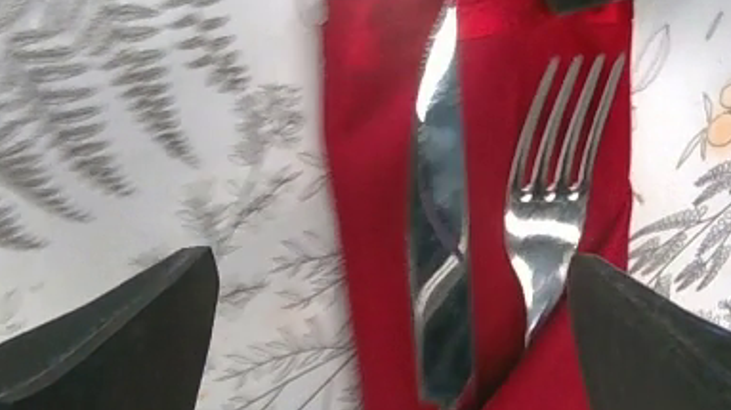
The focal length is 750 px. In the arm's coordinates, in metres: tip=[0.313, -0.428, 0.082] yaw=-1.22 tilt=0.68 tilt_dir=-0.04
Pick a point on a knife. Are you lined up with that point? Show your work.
Knife: pixel (438, 233)
Where the gripper would land if lowered vertically: (330, 194)
Error right in the picture ≈ 0.027 m
Error up in the picture ≈ -0.011 m
Picture right, in the arm's axes = (cos(yaw), sin(yaw)) = (cos(-1.22), sin(-1.22)) = (0.344, -0.939)
Picture up, in the arm's axes = (-sin(yaw), cos(yaw)) = (0.939, 0.344)
Move = error right × picture right + error up × picture up = 0.027 × (0.344, -0.939) + (-0.011) × (0.939, 0.344) = (-0.001, -0.029) m
Target = tip + move = (0.313, -0.428) + (-0.001, -0.029) = (0.312, -0.457) m
Distance to move = √((-0.001)² + (-0.029)²) = 0.029 m
Lined up (within 0.02 m)? 0.029 ≥ 0.02, so no
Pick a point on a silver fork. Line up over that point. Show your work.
Silver fork: pixel (548, 191)
Where the gripper would land if lowered vertically: (330, 194)
Error right in the picture ≈ 0.059 m
Error up in the picture ≈ -0.001 m
Picture right, in the arm's axes = (cos(yaw), sin(yaw)) = (cos(-1.22), sin(-1.22)) = (0.344, -0.939)
Picture up, in the arm's axes = (-sin(yaw), cos(yaw)) = (0.939, 0.344)
Move = error right × picture right + error up × picture up = 0.059 × (0.344, -0.939) + (-0.001) × (0.939, 0.344) = (0.019, -0.056) m
Target = tip + move = (0.313, -0.428) + (0.019, -0.056) = (0.332, -0.484) m
Distance to move = √(0.019² + (-0.056)²) = 0.059 m
Lined up before the move (within 0.02 m)? 0.059 ≥ 0.02, so no
